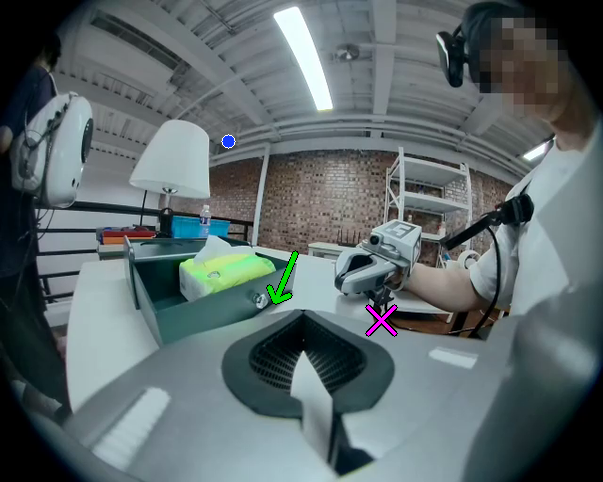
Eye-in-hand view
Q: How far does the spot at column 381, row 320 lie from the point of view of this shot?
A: 1.30m.
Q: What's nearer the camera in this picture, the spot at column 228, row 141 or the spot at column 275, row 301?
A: The spot at column 275, row 301.
